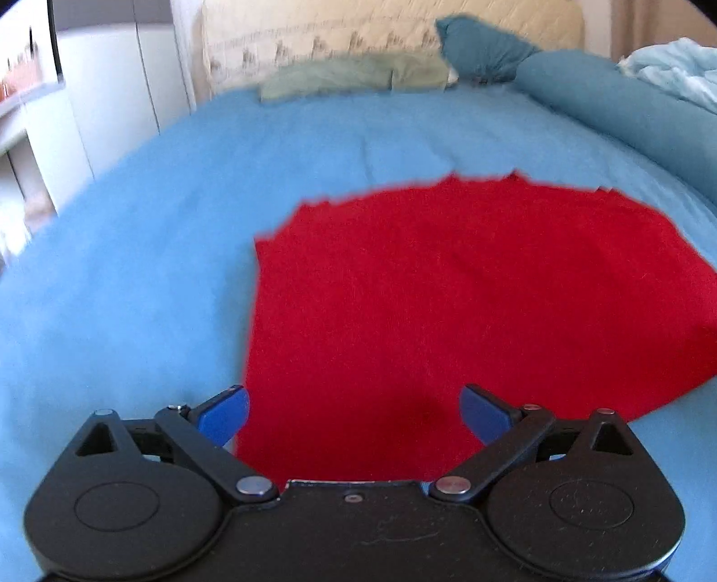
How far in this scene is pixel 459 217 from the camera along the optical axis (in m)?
0.286

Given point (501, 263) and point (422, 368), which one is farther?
point (501, 263)

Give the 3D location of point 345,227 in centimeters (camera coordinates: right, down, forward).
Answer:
(-1.1, -5.4, 28.2)

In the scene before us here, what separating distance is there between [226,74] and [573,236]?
1599mm

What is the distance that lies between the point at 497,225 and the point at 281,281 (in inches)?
7.34

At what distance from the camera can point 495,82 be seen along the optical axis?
3.636ft

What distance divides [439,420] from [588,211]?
301 mm

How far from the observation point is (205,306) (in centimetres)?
22.4

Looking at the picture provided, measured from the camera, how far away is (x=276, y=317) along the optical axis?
0.659 ft

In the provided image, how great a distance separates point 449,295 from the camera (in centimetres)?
21.0

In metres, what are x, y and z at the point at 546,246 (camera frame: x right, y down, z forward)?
(0.155, -0.039, 0.247)

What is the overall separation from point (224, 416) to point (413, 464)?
85mm

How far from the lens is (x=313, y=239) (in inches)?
10.59

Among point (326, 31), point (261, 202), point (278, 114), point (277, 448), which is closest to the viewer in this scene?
point (277, 448)

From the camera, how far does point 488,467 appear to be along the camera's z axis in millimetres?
64

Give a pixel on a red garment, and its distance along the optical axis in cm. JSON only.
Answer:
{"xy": [448, 292], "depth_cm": 21.2}

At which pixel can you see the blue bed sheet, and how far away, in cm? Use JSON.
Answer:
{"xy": [131, 269], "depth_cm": 27.0}

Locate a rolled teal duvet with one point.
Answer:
[629,119]

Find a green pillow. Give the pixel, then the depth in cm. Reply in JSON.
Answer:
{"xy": [352, 74], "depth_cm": 97.5}

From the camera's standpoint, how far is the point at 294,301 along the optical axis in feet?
0.694

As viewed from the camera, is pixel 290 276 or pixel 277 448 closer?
pixel 277 448
